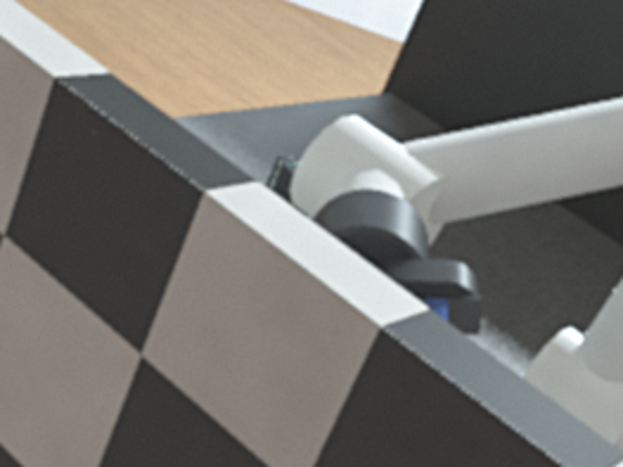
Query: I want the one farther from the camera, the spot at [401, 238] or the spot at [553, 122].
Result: the spot at [553, 122]
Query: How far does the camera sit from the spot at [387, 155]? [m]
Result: 0.825 meters
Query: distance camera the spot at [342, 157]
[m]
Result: 0.826 meters
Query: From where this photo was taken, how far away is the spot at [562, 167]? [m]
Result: 0.839 meters
